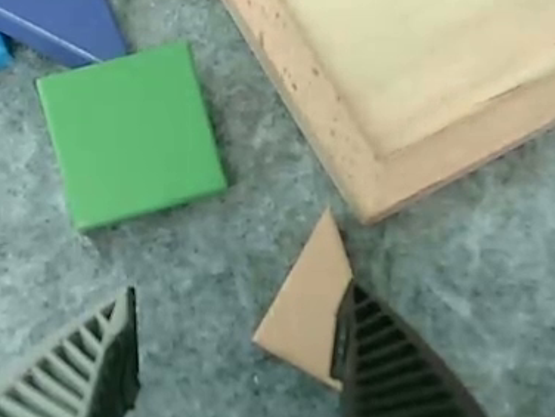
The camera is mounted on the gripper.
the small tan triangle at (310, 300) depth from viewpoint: 13 centimeters
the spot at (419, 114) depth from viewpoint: 15 centimeters
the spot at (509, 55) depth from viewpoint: 15 centimeters
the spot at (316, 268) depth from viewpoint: 13 centimeters
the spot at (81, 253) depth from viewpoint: 14 centimeters
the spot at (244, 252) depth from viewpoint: 14 centimeters
